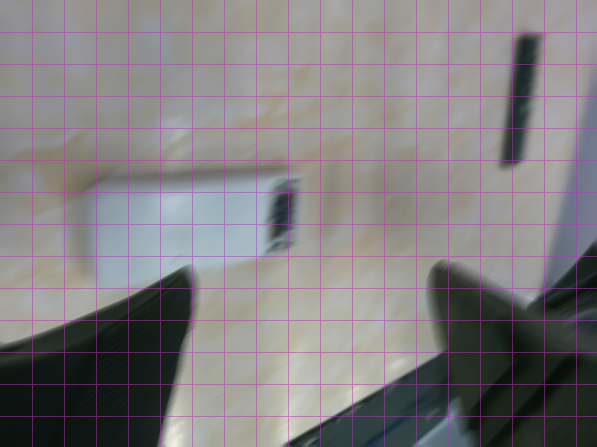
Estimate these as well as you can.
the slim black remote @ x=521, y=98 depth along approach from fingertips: 34 cm
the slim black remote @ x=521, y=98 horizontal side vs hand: Right
